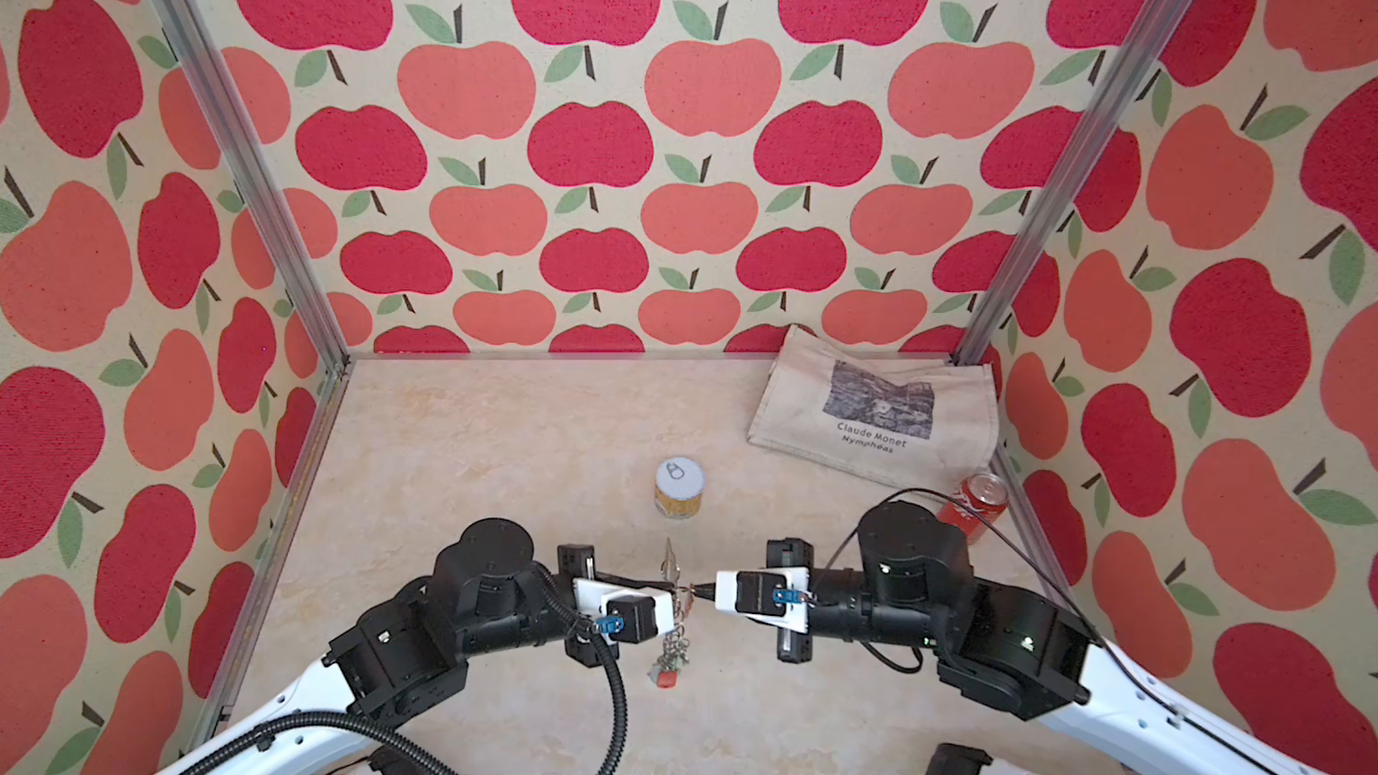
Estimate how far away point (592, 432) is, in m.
1.130
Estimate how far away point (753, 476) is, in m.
1.075
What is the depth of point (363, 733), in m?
0.448
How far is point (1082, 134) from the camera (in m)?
0.926
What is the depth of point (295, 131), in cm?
95.8
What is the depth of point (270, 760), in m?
0.442
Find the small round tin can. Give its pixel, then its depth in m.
(680, 484), 0.994 m
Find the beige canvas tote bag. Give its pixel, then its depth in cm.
(917, 426), 102.1 cm
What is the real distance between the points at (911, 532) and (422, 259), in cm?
92.0
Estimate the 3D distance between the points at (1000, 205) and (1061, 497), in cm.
46.2
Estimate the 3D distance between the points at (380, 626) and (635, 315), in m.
0.818
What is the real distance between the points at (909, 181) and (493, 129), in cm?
63.8
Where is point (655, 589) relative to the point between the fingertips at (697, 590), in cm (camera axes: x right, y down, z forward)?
-4.4, -2.3, -8.5
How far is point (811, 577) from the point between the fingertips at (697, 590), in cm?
11.3
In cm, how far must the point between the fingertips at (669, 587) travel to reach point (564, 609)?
11.9
